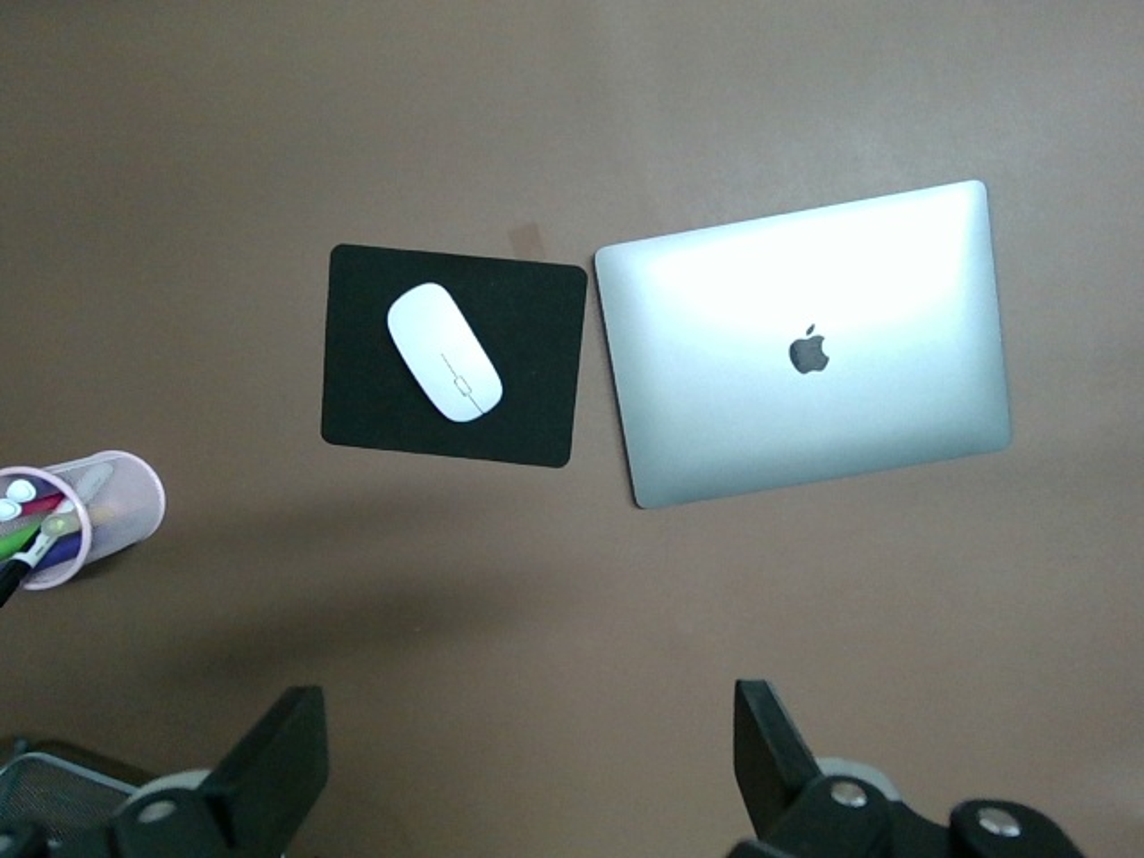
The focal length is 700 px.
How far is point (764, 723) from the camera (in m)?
0.13
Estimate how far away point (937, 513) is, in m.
0.56
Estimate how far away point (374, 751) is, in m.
0.61
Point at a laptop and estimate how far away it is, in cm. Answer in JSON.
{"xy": [805, 347], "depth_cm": 54.1}
